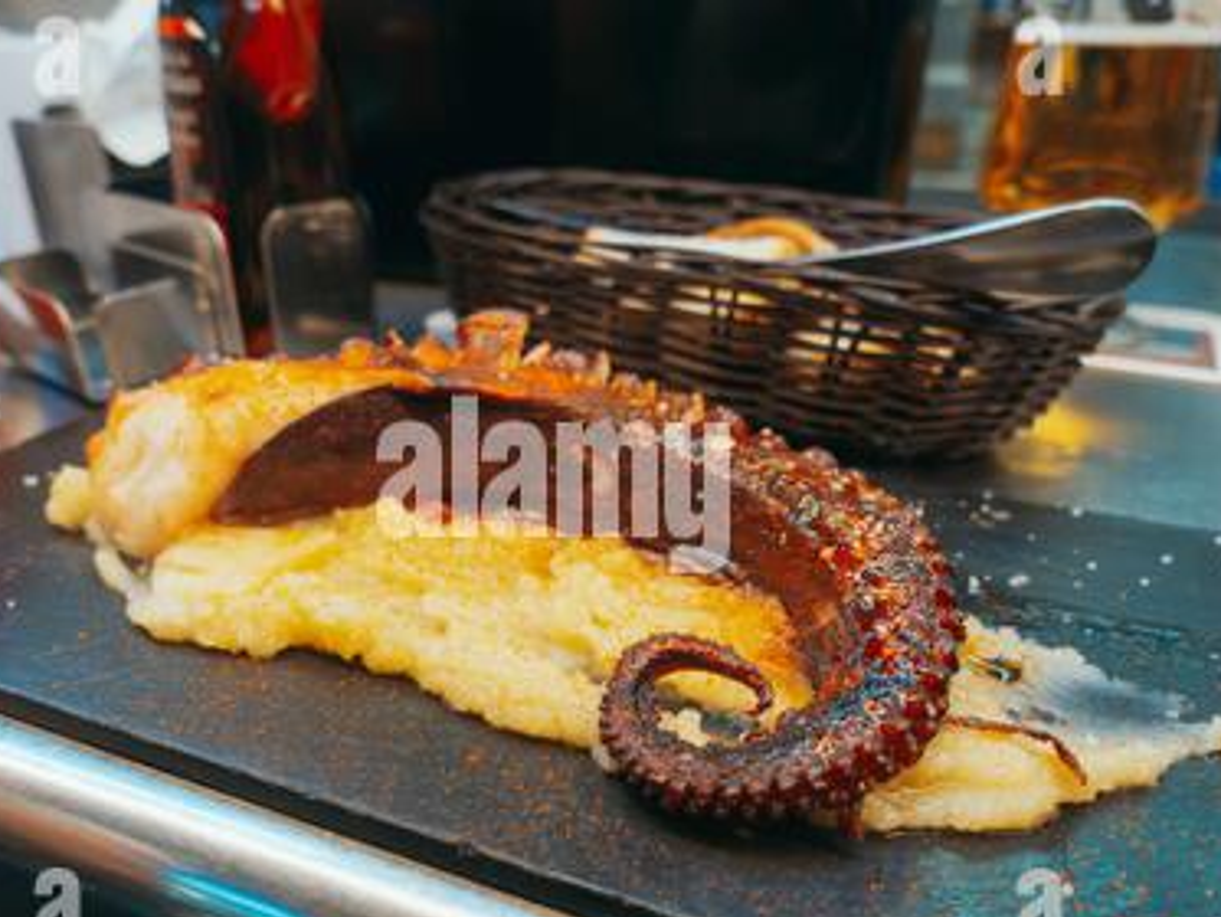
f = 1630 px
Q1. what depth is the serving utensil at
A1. 48.2 cm

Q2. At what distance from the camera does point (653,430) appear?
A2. 44.8 cm

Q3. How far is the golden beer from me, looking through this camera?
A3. 59.7 cm

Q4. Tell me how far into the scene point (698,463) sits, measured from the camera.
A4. 43.9 cm

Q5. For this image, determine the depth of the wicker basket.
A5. 50.4 cm

